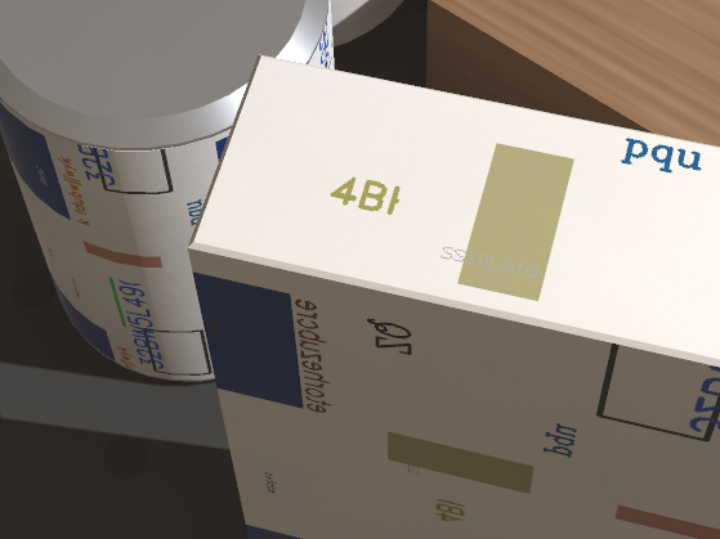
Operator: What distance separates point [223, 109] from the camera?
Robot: 341 mm
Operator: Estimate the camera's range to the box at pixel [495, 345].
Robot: 265 mm
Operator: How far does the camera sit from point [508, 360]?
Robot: 268 mm
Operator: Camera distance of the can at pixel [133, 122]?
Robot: 338 mm
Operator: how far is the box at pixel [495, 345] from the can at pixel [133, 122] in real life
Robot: 105 mm
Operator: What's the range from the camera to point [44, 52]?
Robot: 347 mm
